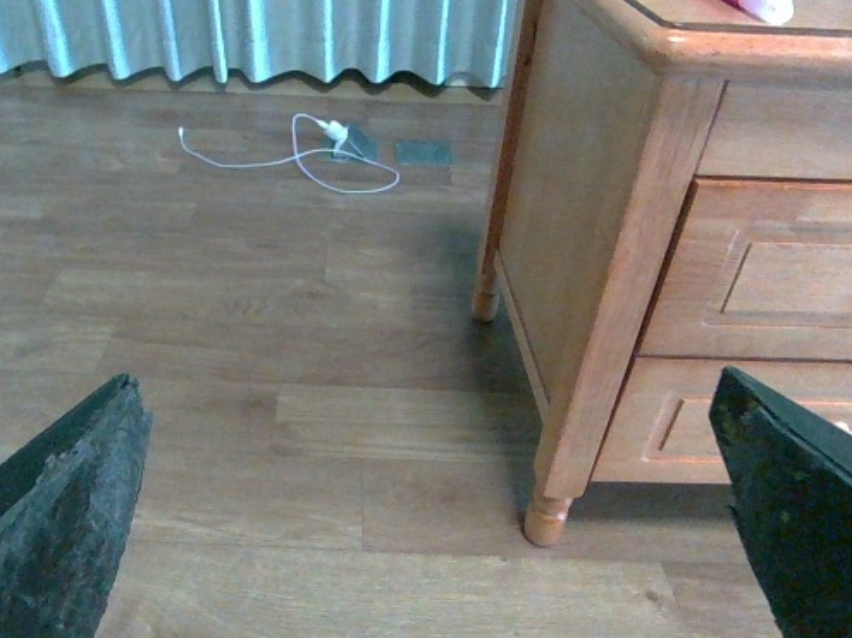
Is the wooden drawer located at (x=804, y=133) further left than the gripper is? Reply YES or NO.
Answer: NO
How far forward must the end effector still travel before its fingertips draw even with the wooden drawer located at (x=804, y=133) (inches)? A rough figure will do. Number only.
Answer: 13
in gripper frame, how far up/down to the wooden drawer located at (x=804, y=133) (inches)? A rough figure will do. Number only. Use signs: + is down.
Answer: 3
